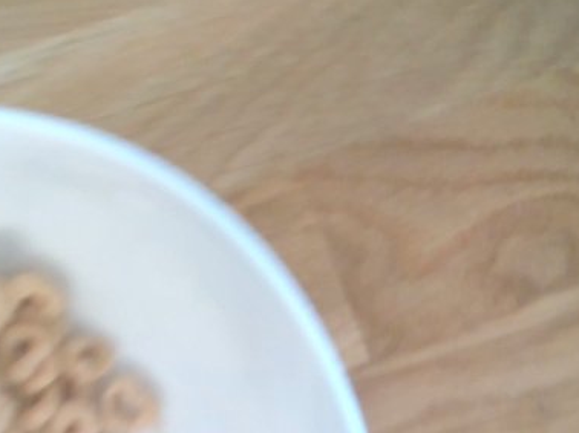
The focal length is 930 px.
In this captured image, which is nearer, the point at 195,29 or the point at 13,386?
the point at 13,386

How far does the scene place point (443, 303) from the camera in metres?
0.227

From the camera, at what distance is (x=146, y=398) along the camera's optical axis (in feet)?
0.668

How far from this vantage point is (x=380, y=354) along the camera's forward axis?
0.735 ft

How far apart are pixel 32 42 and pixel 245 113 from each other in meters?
0.057

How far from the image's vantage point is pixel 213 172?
0.753ft

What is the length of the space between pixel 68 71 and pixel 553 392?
0.142m

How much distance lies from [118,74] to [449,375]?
0.362 ft

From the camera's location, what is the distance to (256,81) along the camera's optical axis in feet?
0.771

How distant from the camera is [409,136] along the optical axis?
234 millimetres

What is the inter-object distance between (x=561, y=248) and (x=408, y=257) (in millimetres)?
37

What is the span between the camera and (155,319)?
0.202 m

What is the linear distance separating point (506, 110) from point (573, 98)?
0.017 m

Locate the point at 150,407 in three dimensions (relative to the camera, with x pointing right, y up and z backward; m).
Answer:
(-0.031, -0.042, -0.203)

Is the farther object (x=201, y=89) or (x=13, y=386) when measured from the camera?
(x=201, y=89)

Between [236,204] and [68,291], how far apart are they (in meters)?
0.047

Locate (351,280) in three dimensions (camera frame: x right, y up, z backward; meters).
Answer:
(0.015, -0.016, -0.227)

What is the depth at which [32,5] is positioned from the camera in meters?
0.236

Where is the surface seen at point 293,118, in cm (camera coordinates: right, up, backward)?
(0.1, 2.5, -23.4)

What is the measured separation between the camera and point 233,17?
0.238 metres
